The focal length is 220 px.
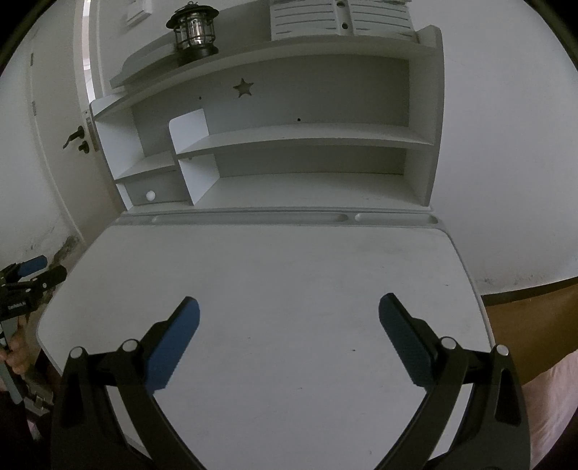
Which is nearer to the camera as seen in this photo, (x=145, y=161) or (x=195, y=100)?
(x=195, y=100)

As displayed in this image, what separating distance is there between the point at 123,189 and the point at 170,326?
23.51 inches

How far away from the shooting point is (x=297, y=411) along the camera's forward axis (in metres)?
0.149

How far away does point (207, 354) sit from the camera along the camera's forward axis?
7.85 inches

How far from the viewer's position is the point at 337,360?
18.5 cm

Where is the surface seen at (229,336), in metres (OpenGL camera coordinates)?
(-0.066, -0.109, -0.217)

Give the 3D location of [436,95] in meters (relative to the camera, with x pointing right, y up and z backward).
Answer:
(0.236, 0.227, -0.247)

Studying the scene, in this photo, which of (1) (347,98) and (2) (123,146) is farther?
(2) (123,146)

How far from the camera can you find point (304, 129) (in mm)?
388

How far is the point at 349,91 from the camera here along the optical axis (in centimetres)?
38.4

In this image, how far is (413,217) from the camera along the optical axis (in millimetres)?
345

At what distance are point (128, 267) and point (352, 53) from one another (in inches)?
23.32

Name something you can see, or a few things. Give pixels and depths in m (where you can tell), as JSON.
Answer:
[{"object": "desk", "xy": [282, 274], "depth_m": 0.281}, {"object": "lantern", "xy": [193, 30]}]

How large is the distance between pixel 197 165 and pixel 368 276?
42.3 centimetres

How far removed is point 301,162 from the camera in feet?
1.672

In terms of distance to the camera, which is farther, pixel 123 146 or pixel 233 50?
pixel 123 146

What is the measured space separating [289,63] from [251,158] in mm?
251

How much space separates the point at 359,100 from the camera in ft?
1.287
